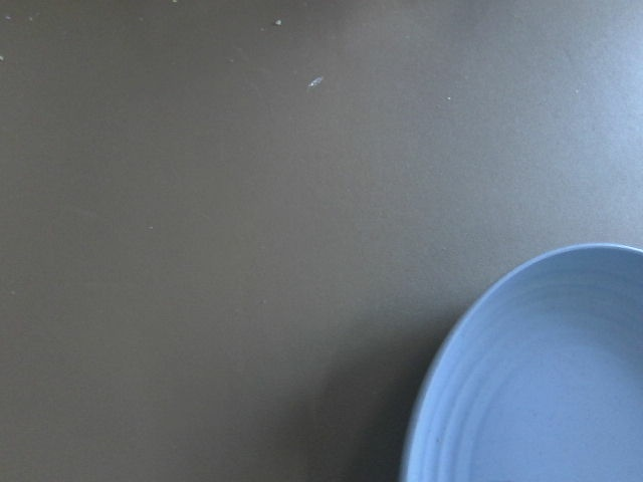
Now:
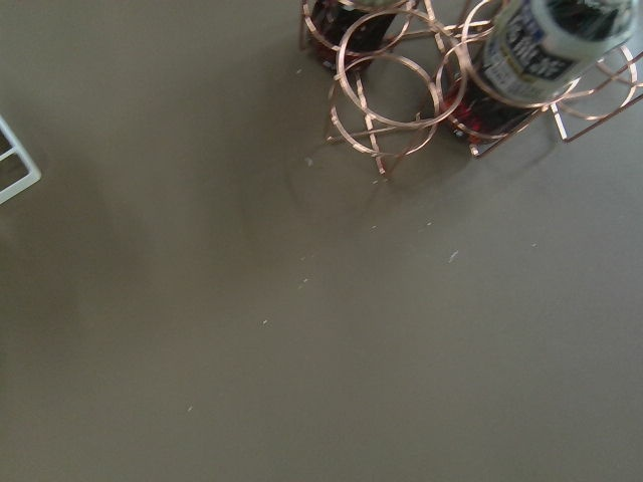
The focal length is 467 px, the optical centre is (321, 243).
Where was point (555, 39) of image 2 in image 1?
out of view
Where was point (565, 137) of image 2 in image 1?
out of view
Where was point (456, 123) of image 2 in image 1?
out of view
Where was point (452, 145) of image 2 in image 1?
out of view
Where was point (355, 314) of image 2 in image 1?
[97, 142]
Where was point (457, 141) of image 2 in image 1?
out of view
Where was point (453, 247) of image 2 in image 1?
[315, 70]
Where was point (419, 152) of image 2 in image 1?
out of view
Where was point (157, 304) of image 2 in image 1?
out of view
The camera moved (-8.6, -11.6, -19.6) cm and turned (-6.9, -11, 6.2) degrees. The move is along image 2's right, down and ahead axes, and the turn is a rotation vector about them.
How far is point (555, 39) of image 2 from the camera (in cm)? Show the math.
In image 1: out of view, so can't triangulate
Depth ~ 26.5 cm
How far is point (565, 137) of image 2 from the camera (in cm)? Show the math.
In image 1: out of view, so can't triangulate
Depth ~ 43.4 cm
